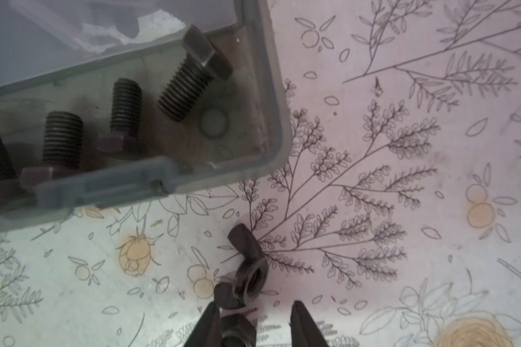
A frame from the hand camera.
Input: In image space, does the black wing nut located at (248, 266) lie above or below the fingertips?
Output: above
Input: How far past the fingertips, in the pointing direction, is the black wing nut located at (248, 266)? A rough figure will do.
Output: 0.01 meters
